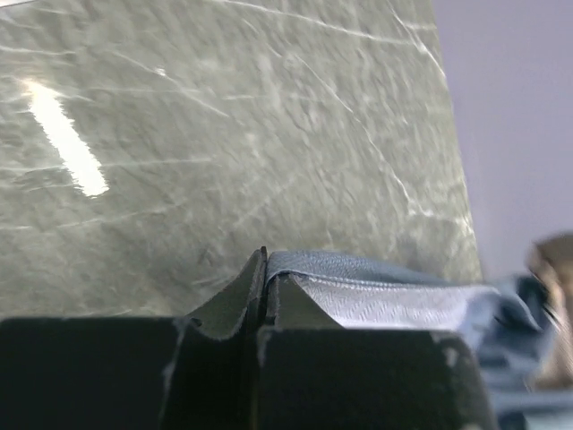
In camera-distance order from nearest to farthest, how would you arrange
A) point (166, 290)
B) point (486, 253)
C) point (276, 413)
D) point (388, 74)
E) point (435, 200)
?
point (276, 413) → point (166, 290) → point (388, 74) → point (435, 200) → point (486, 253)

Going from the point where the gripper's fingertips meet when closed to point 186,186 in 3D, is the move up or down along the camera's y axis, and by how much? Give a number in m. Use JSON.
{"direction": "up", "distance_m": 0.042}

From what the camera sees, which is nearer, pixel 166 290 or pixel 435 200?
pixel 166 290

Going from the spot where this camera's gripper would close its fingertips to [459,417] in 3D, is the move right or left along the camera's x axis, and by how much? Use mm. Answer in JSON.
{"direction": "right", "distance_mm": 20}

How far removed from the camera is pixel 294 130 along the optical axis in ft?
1.10

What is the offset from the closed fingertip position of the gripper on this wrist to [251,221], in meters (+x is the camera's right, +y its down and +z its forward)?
(-0.025, -0.014, 0.166)

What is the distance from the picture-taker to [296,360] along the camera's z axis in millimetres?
31

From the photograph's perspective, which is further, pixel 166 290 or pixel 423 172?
pixel 423 172

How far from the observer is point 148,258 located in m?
0.26

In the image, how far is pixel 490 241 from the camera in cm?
59.2

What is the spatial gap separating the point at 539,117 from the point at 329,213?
31.9 cm

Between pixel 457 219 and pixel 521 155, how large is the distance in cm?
12.8

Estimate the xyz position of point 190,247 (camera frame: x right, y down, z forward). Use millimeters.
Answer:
(-76, 24, 282)

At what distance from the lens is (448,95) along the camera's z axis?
1.667 feet

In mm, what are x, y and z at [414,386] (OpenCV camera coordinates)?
(11, 15, 30)

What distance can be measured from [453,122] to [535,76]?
115 millimetres

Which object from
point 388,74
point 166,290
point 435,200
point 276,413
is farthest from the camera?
point 435,200

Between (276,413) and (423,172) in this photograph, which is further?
(423,172)

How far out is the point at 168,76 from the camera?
0.851 feet

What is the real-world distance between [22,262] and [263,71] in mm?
233

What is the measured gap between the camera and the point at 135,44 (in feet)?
0.80

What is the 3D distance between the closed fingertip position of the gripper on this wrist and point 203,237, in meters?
0.15

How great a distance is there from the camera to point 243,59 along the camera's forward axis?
297 mm

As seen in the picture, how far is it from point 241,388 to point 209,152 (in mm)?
246

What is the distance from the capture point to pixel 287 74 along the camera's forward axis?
327 millimetres

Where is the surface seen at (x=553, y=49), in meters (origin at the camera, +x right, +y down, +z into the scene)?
(0.314, -0.196, 0.406)

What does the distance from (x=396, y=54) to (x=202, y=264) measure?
0.34 m
